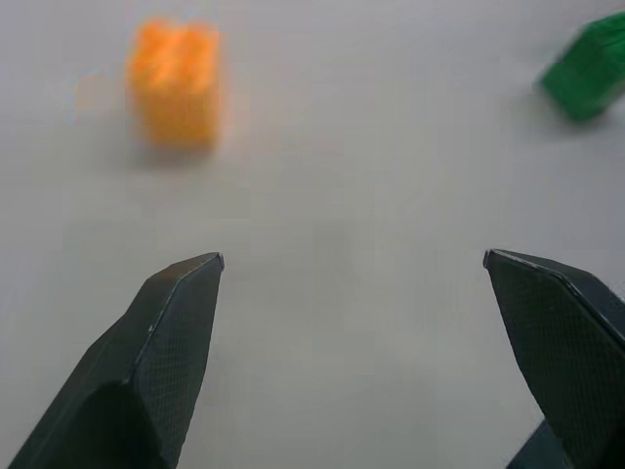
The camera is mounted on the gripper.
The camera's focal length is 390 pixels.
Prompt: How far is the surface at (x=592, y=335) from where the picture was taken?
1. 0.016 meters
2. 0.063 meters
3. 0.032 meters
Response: 2. 0.063 meters

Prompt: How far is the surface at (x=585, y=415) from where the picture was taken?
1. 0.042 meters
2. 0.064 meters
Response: 2. 0.064 meters

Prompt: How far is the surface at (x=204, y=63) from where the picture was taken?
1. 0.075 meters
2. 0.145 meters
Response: 2. 0.145 meters

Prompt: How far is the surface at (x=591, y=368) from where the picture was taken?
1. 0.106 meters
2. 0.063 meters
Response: 2. 0.063 meters

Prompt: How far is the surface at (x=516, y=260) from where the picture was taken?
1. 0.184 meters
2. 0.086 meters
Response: 2. 0.086 meters

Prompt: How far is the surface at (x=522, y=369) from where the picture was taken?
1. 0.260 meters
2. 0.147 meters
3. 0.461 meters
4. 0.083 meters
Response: 4. 0.083 meters

